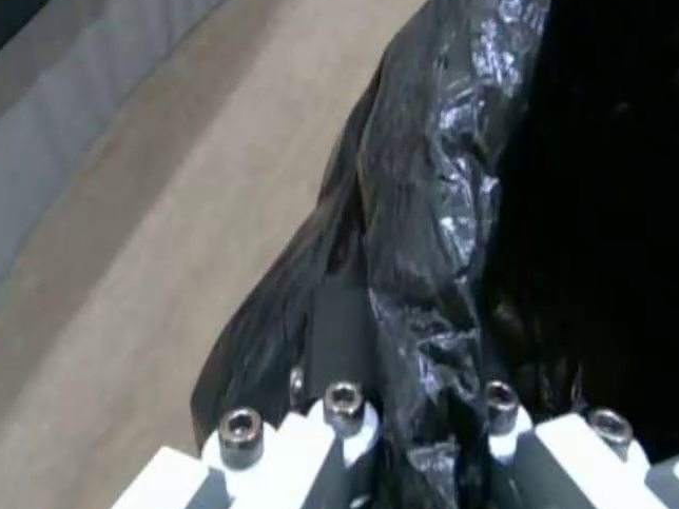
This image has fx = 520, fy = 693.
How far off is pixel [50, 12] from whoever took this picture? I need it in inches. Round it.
19 in.
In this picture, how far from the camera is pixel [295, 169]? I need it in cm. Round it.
62 cm.
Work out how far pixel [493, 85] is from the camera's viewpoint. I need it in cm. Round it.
12 cm.
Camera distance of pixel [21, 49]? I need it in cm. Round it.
47 cm.
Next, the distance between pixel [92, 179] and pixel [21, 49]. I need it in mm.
140 mm.
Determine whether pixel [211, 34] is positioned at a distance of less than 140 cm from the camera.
Yes.
